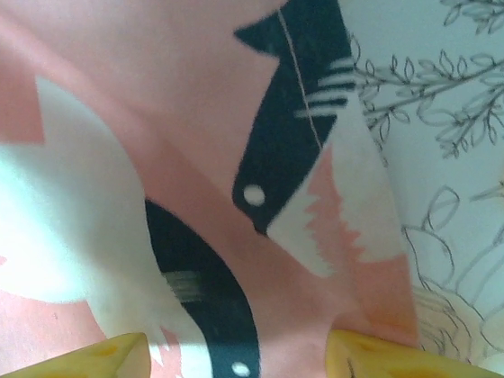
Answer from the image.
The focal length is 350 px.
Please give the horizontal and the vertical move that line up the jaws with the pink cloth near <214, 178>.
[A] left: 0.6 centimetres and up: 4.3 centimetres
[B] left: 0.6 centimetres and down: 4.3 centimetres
A

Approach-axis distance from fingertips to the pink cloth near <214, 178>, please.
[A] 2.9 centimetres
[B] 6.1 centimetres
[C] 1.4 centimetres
C

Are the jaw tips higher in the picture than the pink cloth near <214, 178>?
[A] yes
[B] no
B

